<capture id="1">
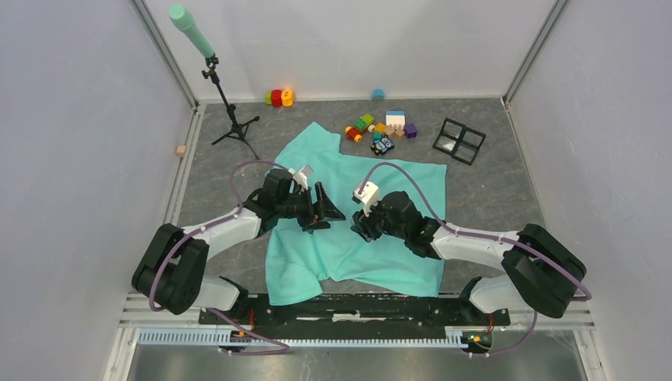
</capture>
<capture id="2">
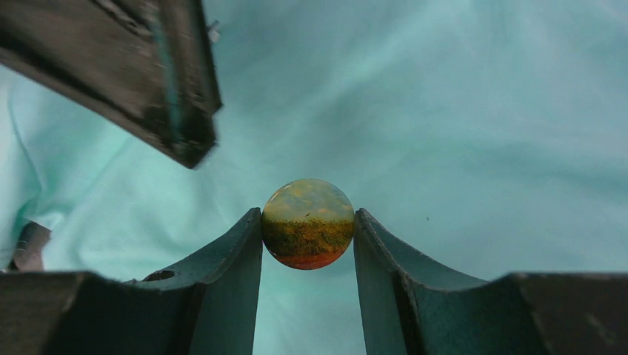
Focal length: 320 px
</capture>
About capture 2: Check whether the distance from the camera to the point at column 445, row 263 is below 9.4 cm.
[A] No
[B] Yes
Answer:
A
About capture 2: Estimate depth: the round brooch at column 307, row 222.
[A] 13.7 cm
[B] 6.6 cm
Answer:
A
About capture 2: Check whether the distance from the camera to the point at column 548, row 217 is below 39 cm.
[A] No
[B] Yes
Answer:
B
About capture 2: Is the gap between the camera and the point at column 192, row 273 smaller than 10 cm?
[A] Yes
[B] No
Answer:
A
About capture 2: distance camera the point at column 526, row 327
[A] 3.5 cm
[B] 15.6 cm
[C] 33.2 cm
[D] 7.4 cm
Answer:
A
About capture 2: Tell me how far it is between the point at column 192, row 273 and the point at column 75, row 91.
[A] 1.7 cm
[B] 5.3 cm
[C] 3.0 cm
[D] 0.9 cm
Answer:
B
